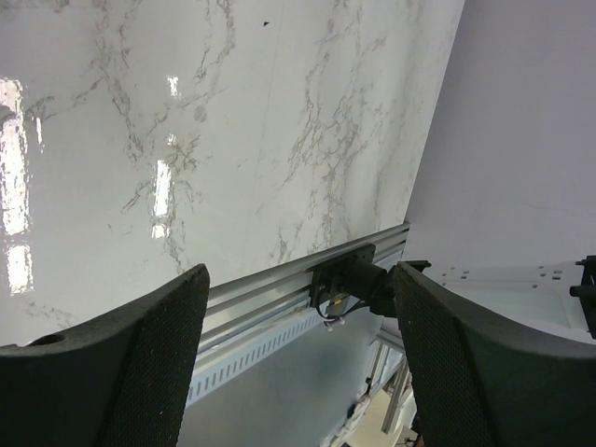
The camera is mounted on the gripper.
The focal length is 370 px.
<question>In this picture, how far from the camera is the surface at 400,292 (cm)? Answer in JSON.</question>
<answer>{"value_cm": 13.4}</answer>
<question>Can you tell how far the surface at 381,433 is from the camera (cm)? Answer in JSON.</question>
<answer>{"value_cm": 147.3}</answer>
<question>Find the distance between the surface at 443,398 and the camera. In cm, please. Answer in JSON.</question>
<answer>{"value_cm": 9.4}</answer>
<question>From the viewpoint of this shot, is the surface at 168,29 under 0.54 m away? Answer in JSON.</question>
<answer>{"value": true}</answer>
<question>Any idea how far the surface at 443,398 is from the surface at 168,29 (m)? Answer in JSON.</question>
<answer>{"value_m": 0.272}</answer>
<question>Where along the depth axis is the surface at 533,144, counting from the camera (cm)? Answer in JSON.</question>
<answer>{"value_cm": 68.9}</answer>
